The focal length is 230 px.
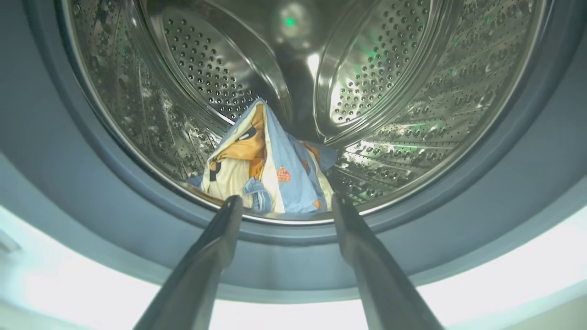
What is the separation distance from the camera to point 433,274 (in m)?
0.157

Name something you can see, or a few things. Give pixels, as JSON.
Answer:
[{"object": "steel drum", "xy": [389, 68]}, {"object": "blue-grey gasket", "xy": [91, 183]}]

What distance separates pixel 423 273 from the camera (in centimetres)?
16.4

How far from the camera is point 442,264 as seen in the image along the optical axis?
0.157 meters
